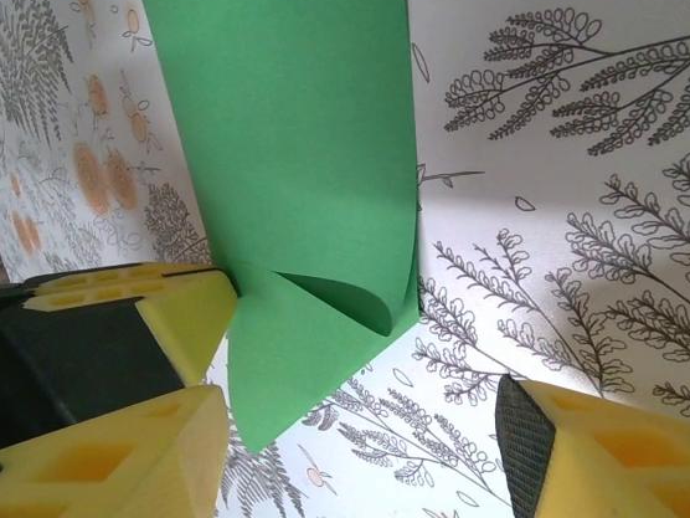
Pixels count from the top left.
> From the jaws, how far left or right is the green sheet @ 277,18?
left: 2.1 cm
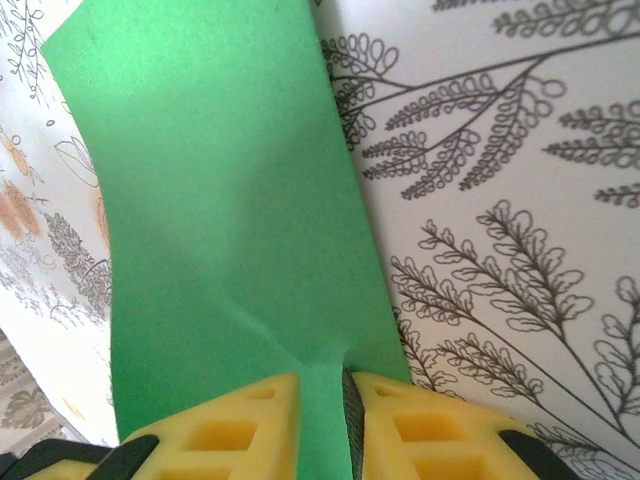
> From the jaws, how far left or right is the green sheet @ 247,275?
left: 2.0 cm
